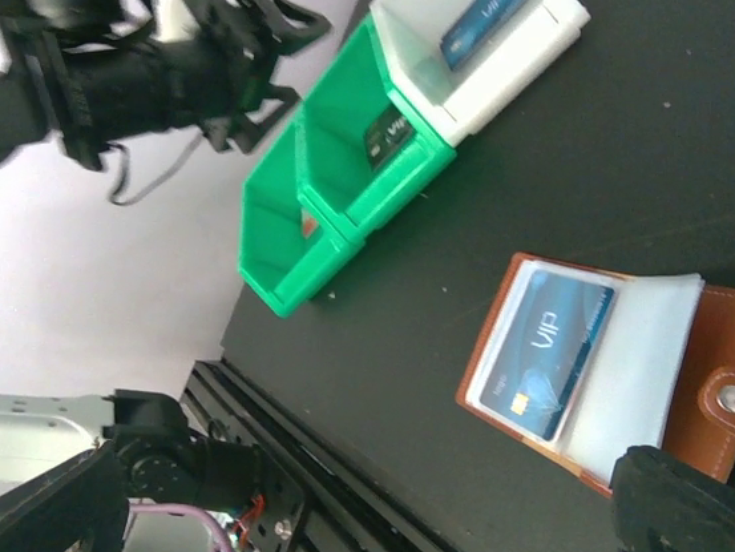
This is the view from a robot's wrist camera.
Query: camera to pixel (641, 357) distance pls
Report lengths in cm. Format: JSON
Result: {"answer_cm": 22.9}
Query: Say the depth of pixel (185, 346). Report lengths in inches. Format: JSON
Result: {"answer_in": 29.8}
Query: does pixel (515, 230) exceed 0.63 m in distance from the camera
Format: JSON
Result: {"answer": false}
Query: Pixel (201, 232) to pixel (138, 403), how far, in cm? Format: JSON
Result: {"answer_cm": 36.8}
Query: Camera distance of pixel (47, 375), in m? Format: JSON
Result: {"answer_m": 0.666}
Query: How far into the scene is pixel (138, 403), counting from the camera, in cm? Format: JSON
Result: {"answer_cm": 43.0}
